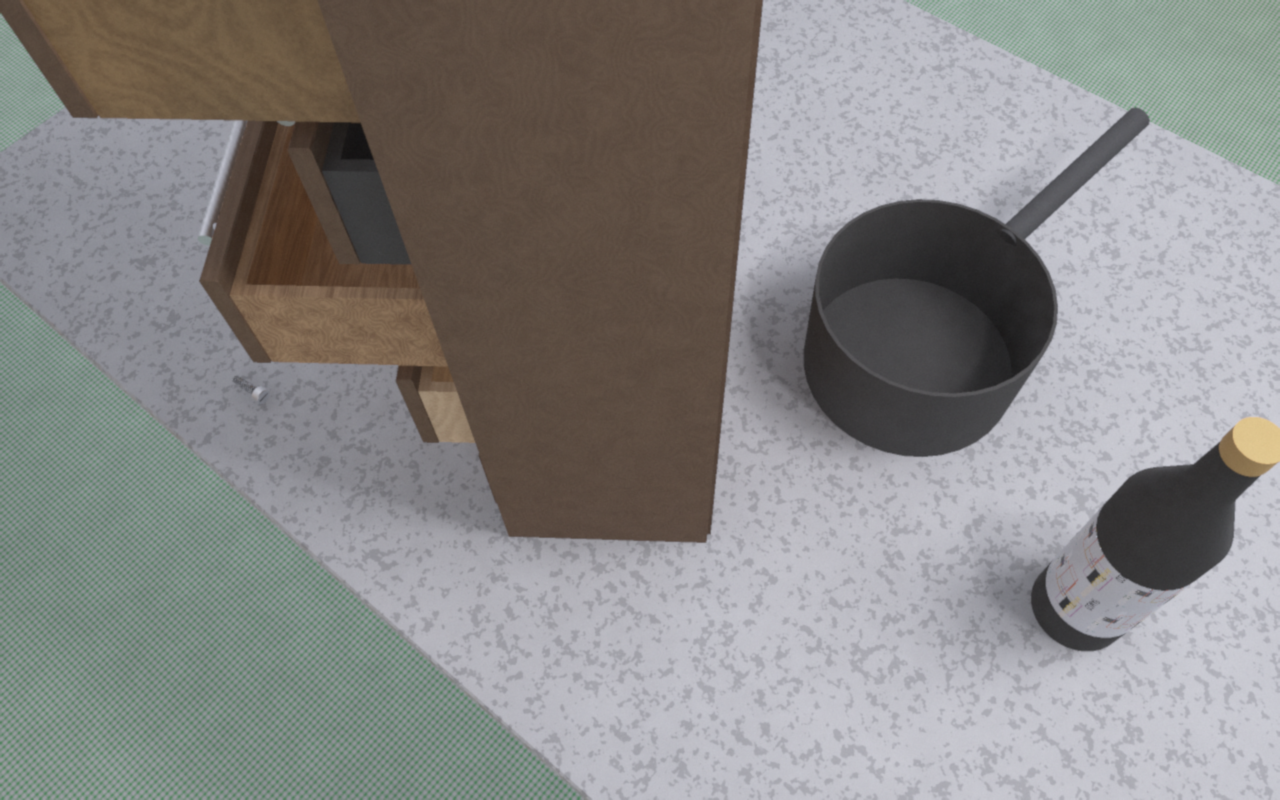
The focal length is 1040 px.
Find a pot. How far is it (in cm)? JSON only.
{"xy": [937, 313], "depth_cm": 99.3}
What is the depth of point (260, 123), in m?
0.678
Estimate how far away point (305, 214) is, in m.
0.733
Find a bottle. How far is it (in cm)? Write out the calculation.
Pixel: (1150, 541)
Endpoints: (1124, 482), (1198, 577)
Apparent size = √((1198 − 1124)² + (577 − 482)²) = 120 px
Actual size ≈ 7.5 cm
Depth = focal length × actual size ÷ apparent size = 1040 × 7.5 ÷ 120 = 65.0 cm
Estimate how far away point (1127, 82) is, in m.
2.154
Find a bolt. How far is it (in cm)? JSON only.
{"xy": [256, 392], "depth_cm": 95.5}
